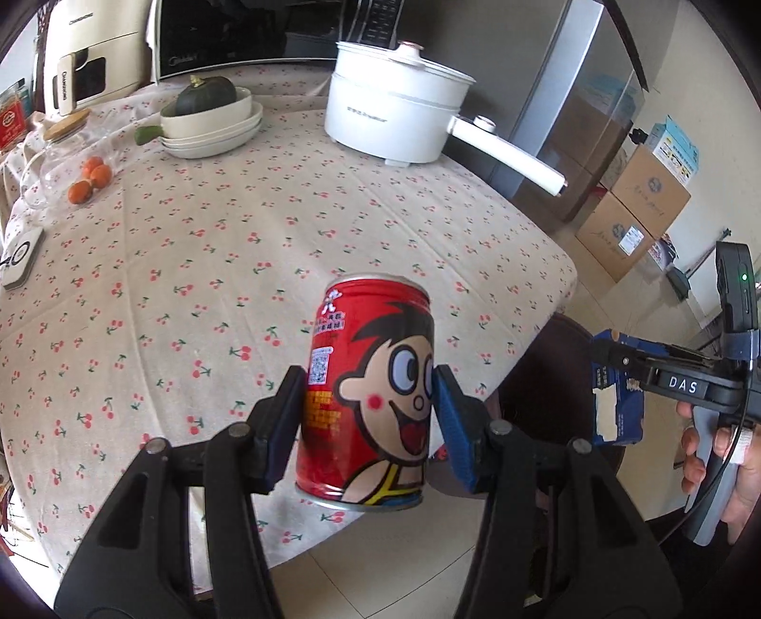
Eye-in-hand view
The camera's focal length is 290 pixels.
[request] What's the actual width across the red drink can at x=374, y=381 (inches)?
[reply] roughly 1.8 in
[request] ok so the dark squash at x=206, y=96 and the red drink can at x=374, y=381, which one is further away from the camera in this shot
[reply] the dark squash
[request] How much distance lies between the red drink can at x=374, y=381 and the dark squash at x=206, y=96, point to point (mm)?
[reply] roughly 443 mm
